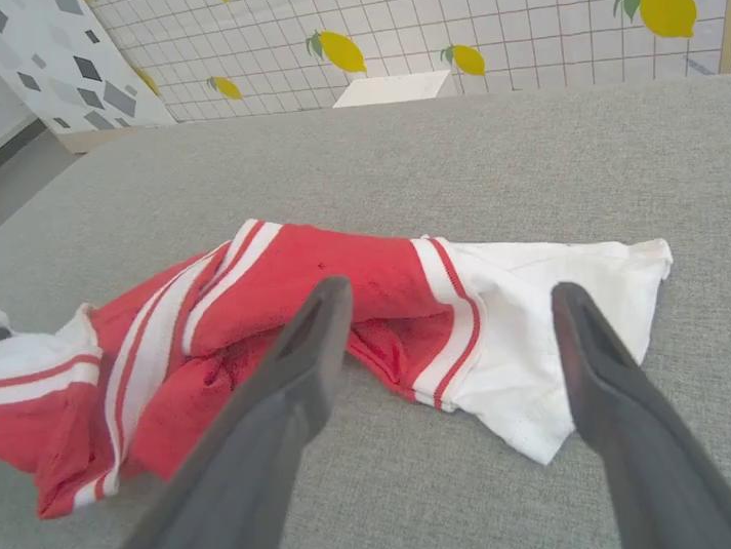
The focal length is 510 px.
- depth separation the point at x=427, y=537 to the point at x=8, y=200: 150.5cm
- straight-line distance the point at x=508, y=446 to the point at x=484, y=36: 82.3cm
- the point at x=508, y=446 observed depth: 20.4cm
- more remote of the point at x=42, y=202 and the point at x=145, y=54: the point at x=145, y=54
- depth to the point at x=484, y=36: 84.9cm
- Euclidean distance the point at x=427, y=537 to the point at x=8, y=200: 191.2cm
